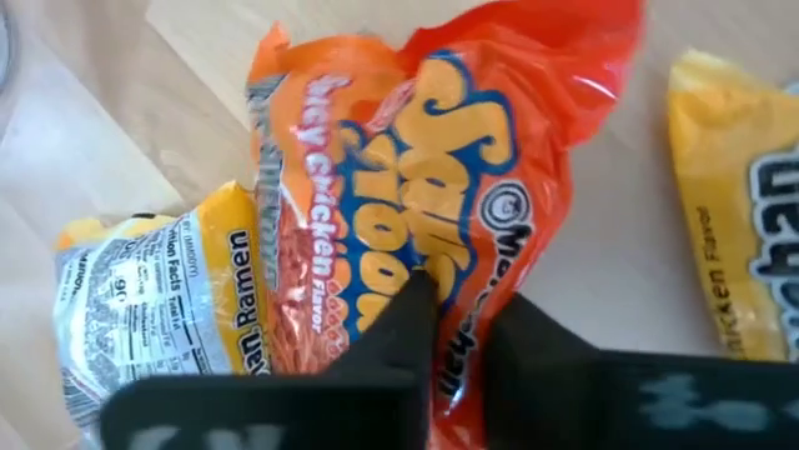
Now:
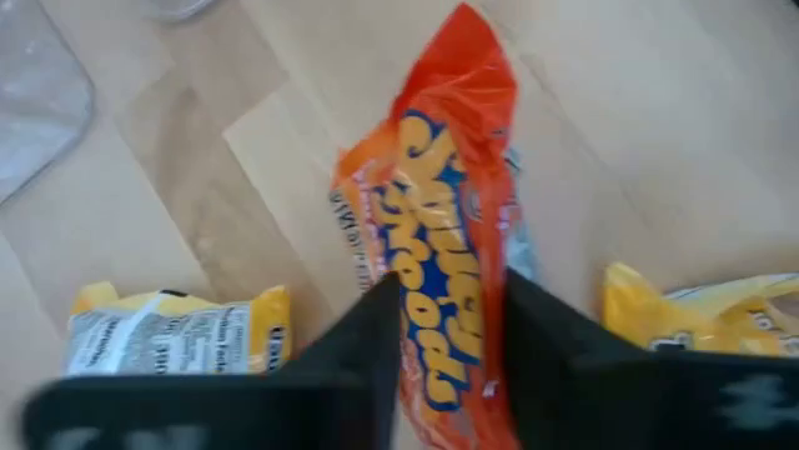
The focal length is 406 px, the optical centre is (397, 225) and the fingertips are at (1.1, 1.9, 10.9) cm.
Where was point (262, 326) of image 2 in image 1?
[216, 232]
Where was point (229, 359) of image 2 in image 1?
[183, 275]
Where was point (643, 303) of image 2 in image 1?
[736, 105]
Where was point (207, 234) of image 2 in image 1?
[165, 144]
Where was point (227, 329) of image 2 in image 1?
[176, 241]
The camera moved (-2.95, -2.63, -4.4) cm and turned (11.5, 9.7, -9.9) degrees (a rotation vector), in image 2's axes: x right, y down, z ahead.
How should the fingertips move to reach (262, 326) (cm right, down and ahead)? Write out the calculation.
Same point in image 1: (216, 232)
Lens distortion: small
Corrected for the turn = (216, 232) rotated by (-11.5, -9.7, 9.9) degrees = (116, 278)
Shift in x = 116 - 262 = -146 px
Pixels from centre = 116 - 397 = -281 px
Depth = (focal length · move right - pixels from centre · move ahead) / shift = (406 · (-2.95) - (-281) · (-4.4)) / (-146) = (-1197.7 - 1236.4) / (-146) = -2434.1 / (-146) = 16.7 cm
Right of the camera = (x - centre x) · depth / focal length = (262 - 397) · 16.7 / 406 = -5.6 cm
Down from the camera = (y - centre y) · depth / focal length = (326 - 225) · 16.7 / 406 = 4.2 cm
From the fingertips = (right, down, depth) - fingertips = (-5.6, 4.2, 16.7) - (1.1, 1.9, 10.9) = (-6.7, 2.3, 5.8) cm
Between the fingers? no
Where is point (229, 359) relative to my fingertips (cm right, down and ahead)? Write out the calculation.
Same point in image 1: (183, 275)
Lens distortion: small
Corrected for the turn = (183, 275) rotated by (-11.5, -9.7, 9.9) degrees = (60, 321)
Shift in x = 60 - 229 = -169 px
Pixels from centre = 60 - 397 = -337 px
Depth = (focal length · move right - pixels from centre · move ahead) / shift = (406 · (-2.95) - (-337) · (-4.4)) / (-169) = (-1197.7 - 1482.8) / (-169) = -2680.5 / (-169) = 15.9 cm
Right of the camera = (x - centre x) · depth / focal length = (229 - 397) · 15.9 / 406 = -6.6 cm
Down from the camera = (y - centre y) · depth / focal length = (359 - 225) · 15.9 / 406 = 5.2 cm
From the fingertips = (right, down, depth) - fingertips = (-6.6, 5.2, 15.9) - (1.1, 1.9, 10.9) = (-7.7, 3.3, 5.0) cm
Between the fingers? no
